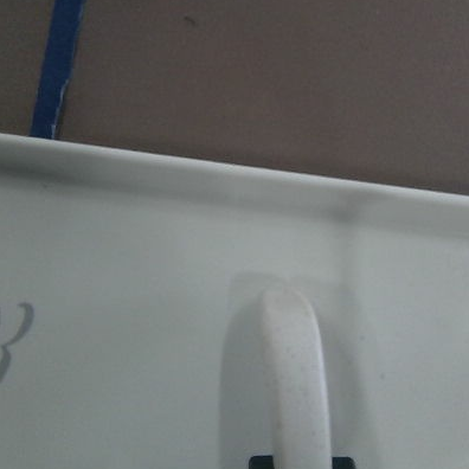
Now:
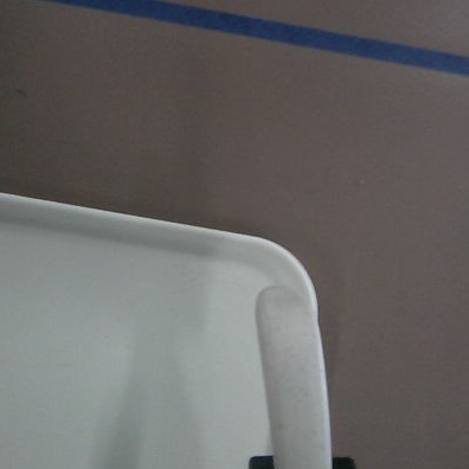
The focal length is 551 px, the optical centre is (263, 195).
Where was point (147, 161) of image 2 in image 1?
[376, 106]
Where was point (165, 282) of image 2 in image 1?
[422, 282]
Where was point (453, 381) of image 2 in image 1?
out of view
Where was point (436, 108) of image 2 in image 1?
out of view
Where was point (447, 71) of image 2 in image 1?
out of view
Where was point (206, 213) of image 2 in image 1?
out of view
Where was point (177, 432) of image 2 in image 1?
out of view
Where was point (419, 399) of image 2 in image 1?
out of view
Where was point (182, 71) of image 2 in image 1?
out of view
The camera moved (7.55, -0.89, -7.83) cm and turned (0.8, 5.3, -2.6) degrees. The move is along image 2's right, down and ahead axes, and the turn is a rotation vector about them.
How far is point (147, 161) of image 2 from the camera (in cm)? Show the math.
Match in image 1: (376, 106)
Lens distortion: small
Without the rotation = (376, 106) rotated by (-0.8, -5.3, 2.6) degrees = (327, 119)
Shift in x = 327 - 147 = 180 px
Pixels from centre = 327 - 263 = 64 px
Depth = (focal length * move right - pixels from centre * move ahead) / shift = (551 * 7.55 - 64 * (-7.83)) / 180 = (4160.05 - (-501.12)) / 180 = 4661.17 / 180 = 25.9 cm
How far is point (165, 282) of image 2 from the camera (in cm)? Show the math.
Match in image 1: (422, 282)
Lens distortion: small
Without the rotation = (422, 282) rotated by (-0.8, -5.3, 2.6) degrees = (364, 294)
Shift in x = 364 - 165 = 199 px
Pixels from centre = 364 - 263 = 101 px
Depth = (focal length * move right - pixels from centre * move ahead) / shift = (551 * 7.55 - 101 * (-7.83)) / 199 = (4160.05 - (-790.83)) / 199 = 4950.88 / 199 = 24.9 cm
